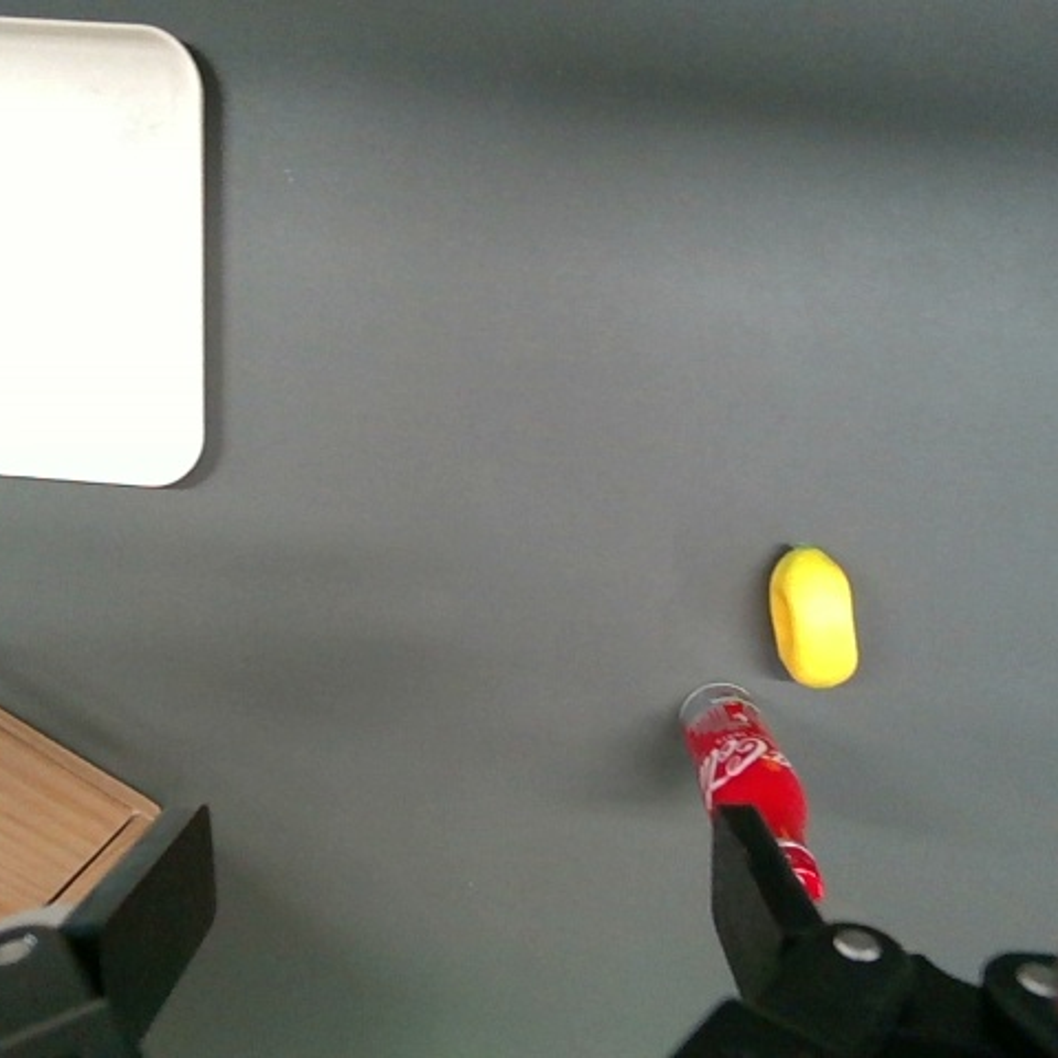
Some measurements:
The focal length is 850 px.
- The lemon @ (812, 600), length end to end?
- 0.083 m
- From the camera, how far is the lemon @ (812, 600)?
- 0.489 m
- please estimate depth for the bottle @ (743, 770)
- 0.445 m
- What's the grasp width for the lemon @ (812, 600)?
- 0.046 m
